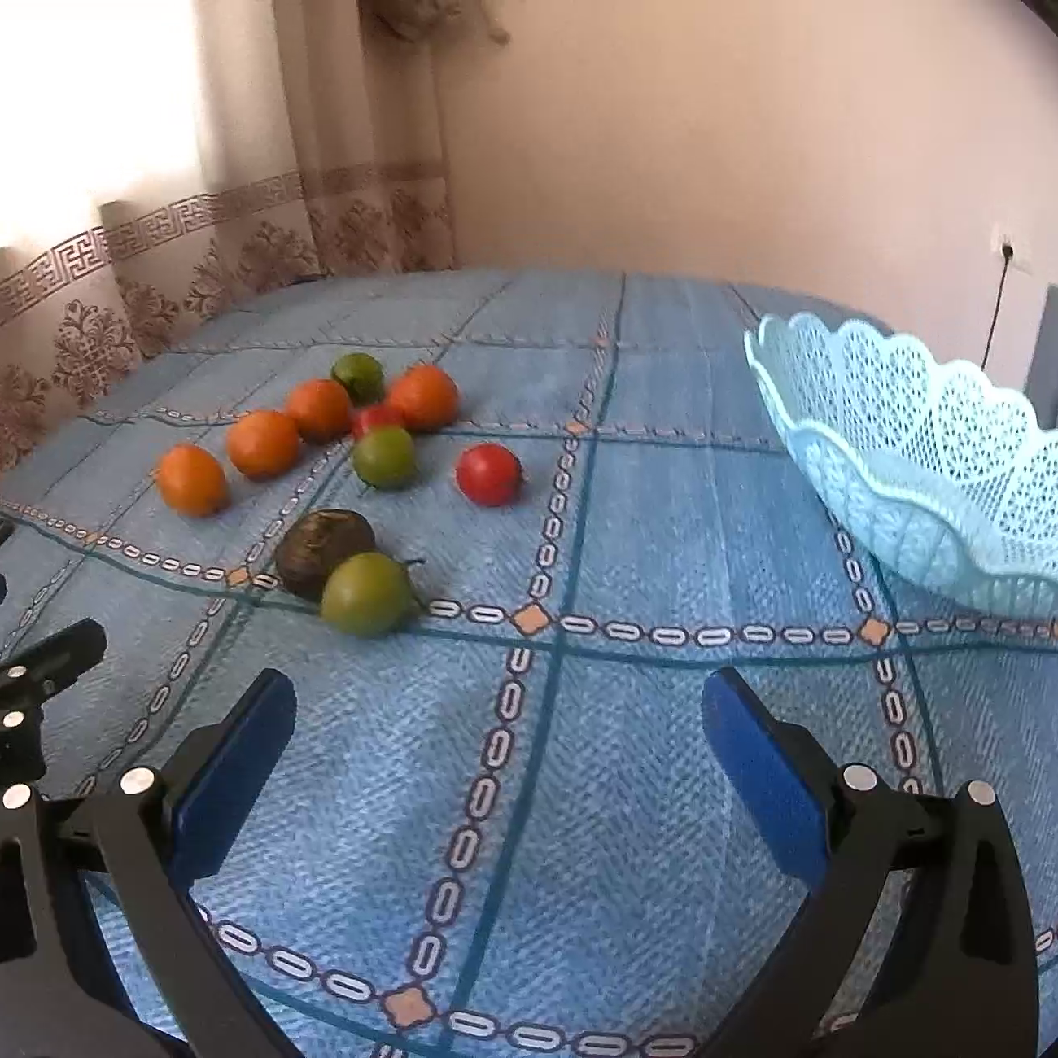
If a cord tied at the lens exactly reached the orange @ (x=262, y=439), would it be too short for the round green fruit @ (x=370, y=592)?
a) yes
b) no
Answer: b) no
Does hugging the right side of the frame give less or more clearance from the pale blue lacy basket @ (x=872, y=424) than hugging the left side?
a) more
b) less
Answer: b) less
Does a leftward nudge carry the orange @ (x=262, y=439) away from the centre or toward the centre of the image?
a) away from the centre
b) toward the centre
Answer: a) away from the centre
